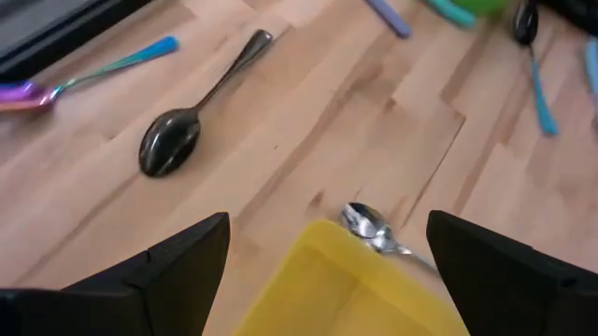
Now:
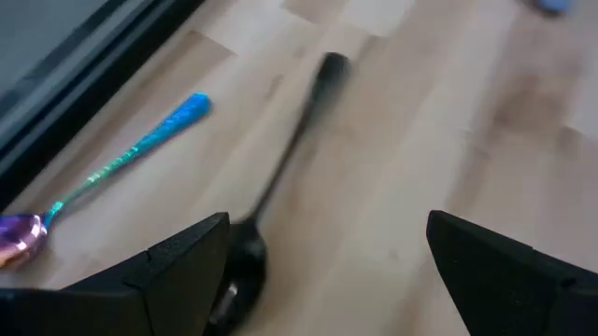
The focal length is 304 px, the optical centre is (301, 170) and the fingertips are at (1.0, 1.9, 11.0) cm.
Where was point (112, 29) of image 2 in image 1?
out of view
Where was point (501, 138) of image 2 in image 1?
[353, 98]
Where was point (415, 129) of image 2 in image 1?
[304, 83]
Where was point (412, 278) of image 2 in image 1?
[284, 162]
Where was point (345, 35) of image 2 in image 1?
[273, 21]
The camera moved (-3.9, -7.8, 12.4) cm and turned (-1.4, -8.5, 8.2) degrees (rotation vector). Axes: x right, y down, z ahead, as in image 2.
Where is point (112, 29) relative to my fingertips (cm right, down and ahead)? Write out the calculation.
Match in image 1: out of view, so can't triangulate
Depth ~ 20.6 cm
Right of the camera ~ -13.0 cm
Down from the camera ~ -9.7 cm
From the fingertips = (right, down, depth) - fingertips = (-13.0, -9.7, 20.6) - (1.0, 1.9, 11.0) = (-14.0, -11.6, 9.6) cm
If I closed now, would that point be between the fingertips? no
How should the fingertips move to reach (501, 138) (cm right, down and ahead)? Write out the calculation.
Match in image 1: (353, 98)
Lens distortion: small
Without the rotation = (353, 98) rotated by (1.4, 8.5, -8.2) degrees = (389, 77)
Disparity in x = 389 - 501 = -112 px
Pixels from centre = 389 - 301 = 88 px
Depth = (focal length * move right - pixels from centre * move ahead) / disparity = (304 * (-3.9) - 88 * 12.4) / (-112) = (-1185.6 - 1091.2) / (-112) = -2276.8 / (-112) = 20.3 cm
Right of the camera ~ 13.5 cm
Down from the camera ~ -2.2 cm
From the fingertips = (right, down, depth) - fingertips = (13.5, -2.2, 20.3) - (1.0, 1.9, 11.0) = (12.5, -4.1, 9.3) cm
If I closed now, would that point be between the fingertips? no
